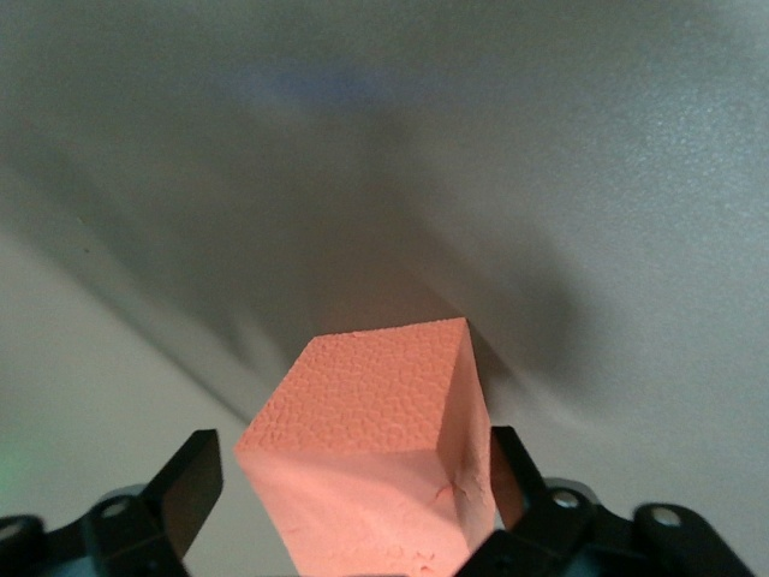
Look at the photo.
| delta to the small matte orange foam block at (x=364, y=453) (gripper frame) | 0 cm right, 3 cm up, 5 cm back |
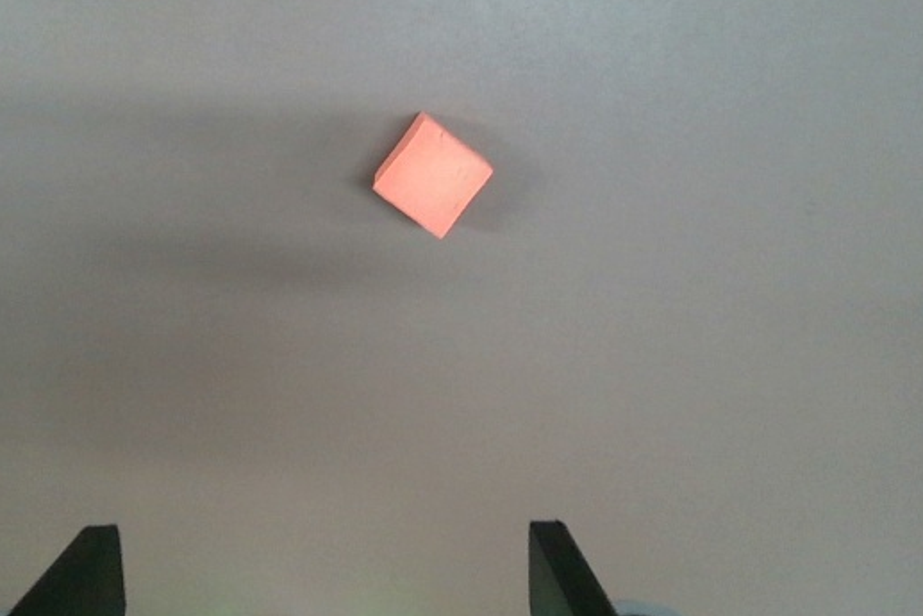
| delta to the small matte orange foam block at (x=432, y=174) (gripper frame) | 6 cm right, 10 cm up, 34 cm forward |
